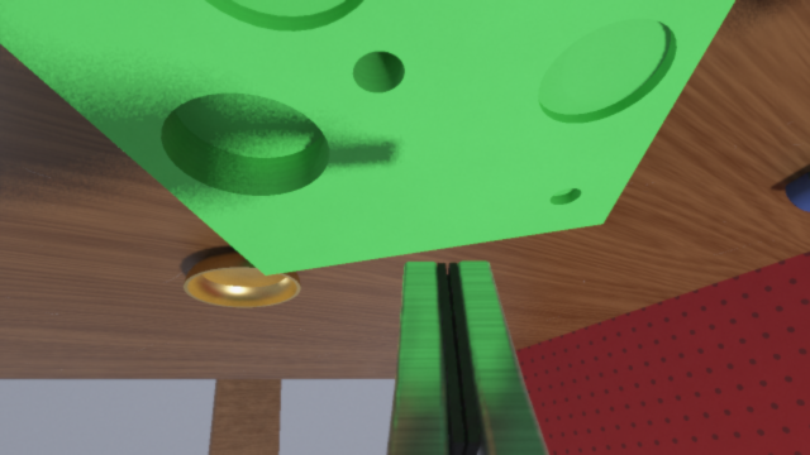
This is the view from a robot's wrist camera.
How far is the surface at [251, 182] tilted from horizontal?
90 deg.

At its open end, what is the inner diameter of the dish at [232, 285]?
55 mm.

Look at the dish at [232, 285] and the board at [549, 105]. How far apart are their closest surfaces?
4 mm.

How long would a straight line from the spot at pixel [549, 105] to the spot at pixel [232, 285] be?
201 mm.

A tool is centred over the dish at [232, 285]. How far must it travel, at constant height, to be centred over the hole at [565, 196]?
168 mm.

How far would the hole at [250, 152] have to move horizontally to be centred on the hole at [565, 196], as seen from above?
118 mm.

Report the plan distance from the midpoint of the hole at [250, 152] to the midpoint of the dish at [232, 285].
125 mm.

